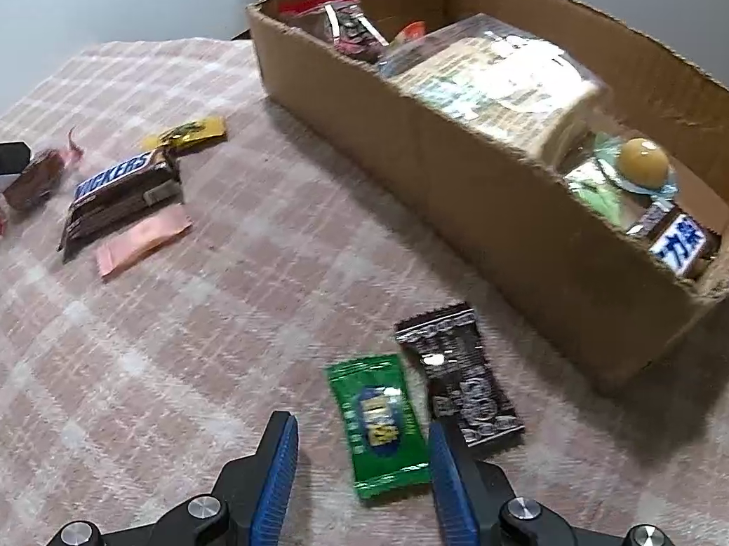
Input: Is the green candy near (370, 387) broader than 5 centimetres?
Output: Nope
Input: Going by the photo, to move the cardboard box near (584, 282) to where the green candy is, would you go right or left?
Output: left
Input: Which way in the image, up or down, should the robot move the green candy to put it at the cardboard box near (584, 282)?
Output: up
